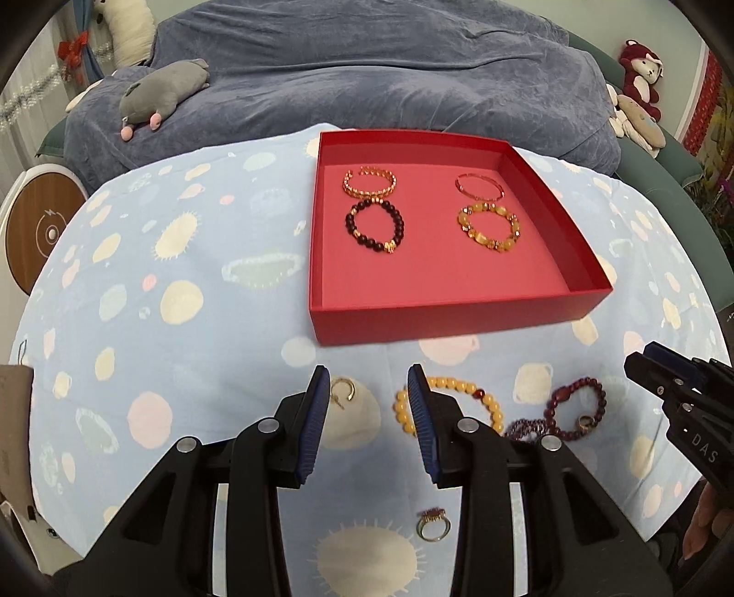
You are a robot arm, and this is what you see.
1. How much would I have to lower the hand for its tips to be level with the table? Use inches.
around 2.1 inches
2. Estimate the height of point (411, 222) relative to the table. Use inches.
around 0.0 inches
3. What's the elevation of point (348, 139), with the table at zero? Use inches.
around 1.4 inches
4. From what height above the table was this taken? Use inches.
around 7.2 inches
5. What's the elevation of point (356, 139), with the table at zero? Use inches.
around 1.4 inches
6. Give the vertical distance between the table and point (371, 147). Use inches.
around 0.9 inches
